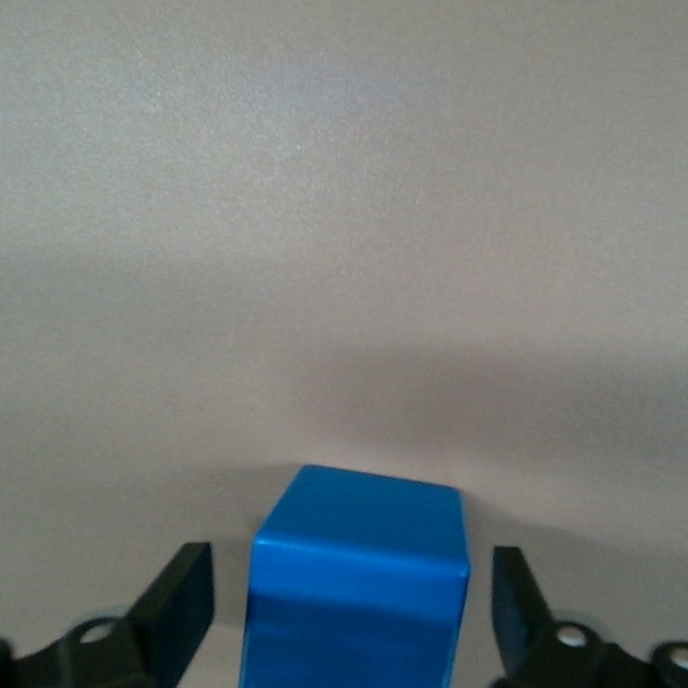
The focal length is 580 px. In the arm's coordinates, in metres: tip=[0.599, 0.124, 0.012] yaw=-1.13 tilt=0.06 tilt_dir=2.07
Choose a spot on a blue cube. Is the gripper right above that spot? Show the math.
Blue cube: pixel (355, 595)
Where the gripper would land: (358, 568)
Error right in the picture ≈ 0.003 m
Error up in the picture ≈ 0.009 m (as if seen from straight overhead; perspective puts the point's pixel below the landing spot)
Picture right, in the arm's axes = (cos(yaw), sin(yaw)) = (cos(-1.13), sin(-1.13)) = (0.427, -0.904)
Picture up, in the arm's axes = (-sin(yaw), cos(yaw)) = (0.904, 0.427)
Move = error right × picture right + error up × picture up = 0.003 × (0.427, -0.904) + 0.009 × (0.904, 0.427) = (0.009, 0.001) m
Target = tip + move = (0.599, 0.124) + (0.009, 0.001) = (0.608, 0.125) m
Length of the move = √(0.009² + 0.001²) = 0.009 m
Lined up (within 0.02 m)? 0.009 < 0.02, so yes
